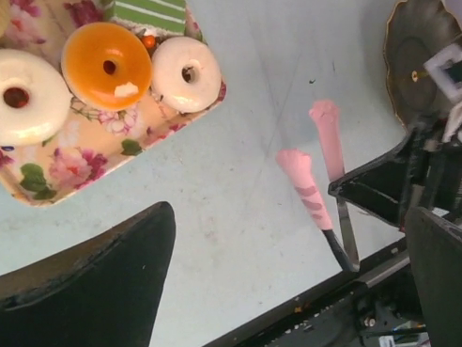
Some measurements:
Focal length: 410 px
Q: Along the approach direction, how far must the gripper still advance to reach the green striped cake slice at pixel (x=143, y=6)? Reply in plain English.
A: Estimated 245 millimetres.
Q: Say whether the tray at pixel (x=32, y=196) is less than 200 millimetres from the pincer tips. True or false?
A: False.
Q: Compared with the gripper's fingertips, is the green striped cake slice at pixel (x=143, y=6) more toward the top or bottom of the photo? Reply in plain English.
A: The green striped cake slice at pixel (x=143, y=6) is nearer the top of the photo than the gripper's fingertips.
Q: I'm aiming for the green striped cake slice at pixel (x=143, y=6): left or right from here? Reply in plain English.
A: My answer: left.
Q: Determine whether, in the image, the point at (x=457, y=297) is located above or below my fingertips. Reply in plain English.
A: In the image, the point at (x=457, y=297) is below the fingertips.
